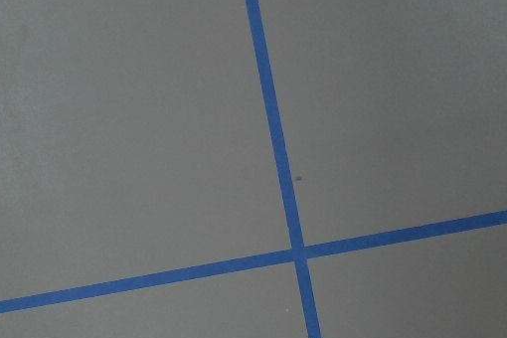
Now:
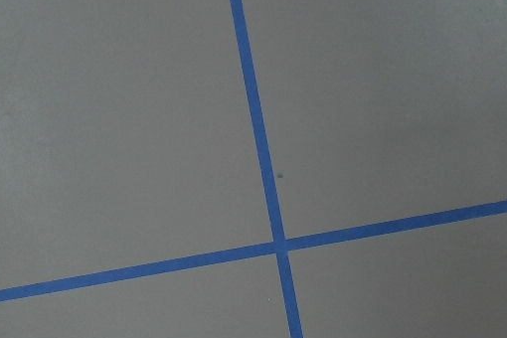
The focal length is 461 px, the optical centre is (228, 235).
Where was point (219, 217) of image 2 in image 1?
[233, 223]
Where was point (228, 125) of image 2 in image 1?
[242, 125]
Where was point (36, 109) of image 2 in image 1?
[40, 111]
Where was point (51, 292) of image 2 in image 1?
[59, 302]
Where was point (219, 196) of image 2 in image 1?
[233, 200]
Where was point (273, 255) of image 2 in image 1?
[292, 264]
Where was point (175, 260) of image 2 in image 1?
[188, 269]
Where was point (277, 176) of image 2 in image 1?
[295, 179]
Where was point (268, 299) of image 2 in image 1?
[286, 310]
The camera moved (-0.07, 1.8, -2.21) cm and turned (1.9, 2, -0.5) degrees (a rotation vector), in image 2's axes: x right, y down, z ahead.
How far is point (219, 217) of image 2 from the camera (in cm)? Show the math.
Match in image 1: (233, 223)
Lens distortion: small
With the camera's turn undone = (233, 223) rotated by (-1.9, -2, 0.5) degrees = (217, 238)
Parallax in y = 238 - 217 = 21 px
Pixels from centre = 238 - 235 = 3 px
Depth = (focal length * move down - pixels from centre * move ahead) / parallax = (461 * 1.8 - 3 * (-2.21)) / 21 = (829.8 - (-6.63)) / 21 = 836.43 / 21 = 39.8 cm
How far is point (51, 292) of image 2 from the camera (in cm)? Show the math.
Match in image 1: (59, 302)
Lens distortion: small
With the camera's turn undone = (59, 302) rotated by (-1.9, -2, 0.5) degrees = (39, 317)
Parallax in y = 317 - 292 = 25 px
Pixels from centre = 317 - 235 = 82 px
Depth = (focal length * move down - pixels from centre * move ahead) / parallax = (461 * 1.8 - 82 * (-2.21)) / 25 = (829.8 - (-181.22)) / 25 = 1011.02 / 25 = 40.4 cm
